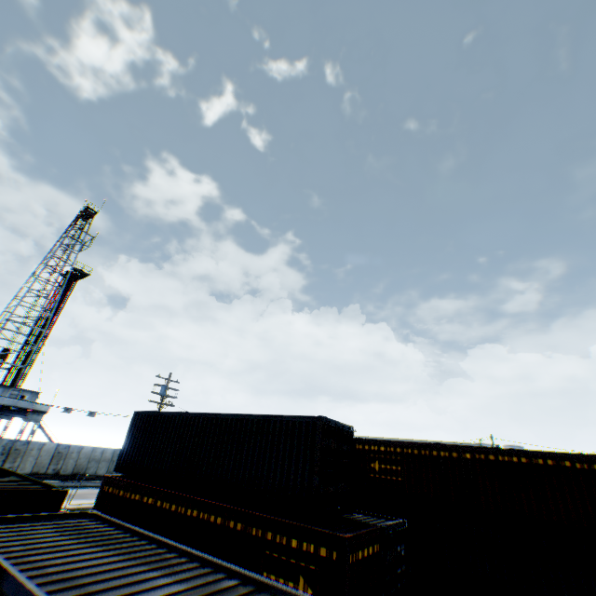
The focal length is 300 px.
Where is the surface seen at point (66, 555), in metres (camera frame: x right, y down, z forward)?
(-3.61, 4.02, 4.65)

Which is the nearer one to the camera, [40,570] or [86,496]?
[40,570]

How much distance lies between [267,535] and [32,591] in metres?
6.81

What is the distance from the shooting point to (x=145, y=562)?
15.6 ft

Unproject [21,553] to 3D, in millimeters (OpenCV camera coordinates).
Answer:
(-4166, 3857, 4496)

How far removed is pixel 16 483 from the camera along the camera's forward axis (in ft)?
32.1

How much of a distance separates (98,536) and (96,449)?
3659 cm

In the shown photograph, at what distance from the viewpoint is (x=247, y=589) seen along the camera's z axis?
4.19 metres

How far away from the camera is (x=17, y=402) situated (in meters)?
31.8

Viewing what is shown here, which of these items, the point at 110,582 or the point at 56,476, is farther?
the point at 56,476

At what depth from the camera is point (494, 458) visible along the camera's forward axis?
13.6 metres

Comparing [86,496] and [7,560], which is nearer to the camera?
[7,560]

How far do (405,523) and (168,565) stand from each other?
9.63m

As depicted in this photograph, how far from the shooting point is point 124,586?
3930 millimetres

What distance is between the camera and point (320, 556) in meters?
7.70

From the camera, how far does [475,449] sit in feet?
46.4

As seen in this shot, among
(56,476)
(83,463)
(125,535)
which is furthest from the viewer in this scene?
(83,463)

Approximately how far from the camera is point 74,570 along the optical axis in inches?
166

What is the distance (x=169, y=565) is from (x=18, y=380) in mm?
43470

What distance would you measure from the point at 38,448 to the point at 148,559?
36090 millimetres

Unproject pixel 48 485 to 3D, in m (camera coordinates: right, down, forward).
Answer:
(-8.17, 6.15, 9.77)

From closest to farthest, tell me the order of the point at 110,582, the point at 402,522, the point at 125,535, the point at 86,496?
the point at 110,582
the point at 125,535
the point at 402,522
the point at 86,496

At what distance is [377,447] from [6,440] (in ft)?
113
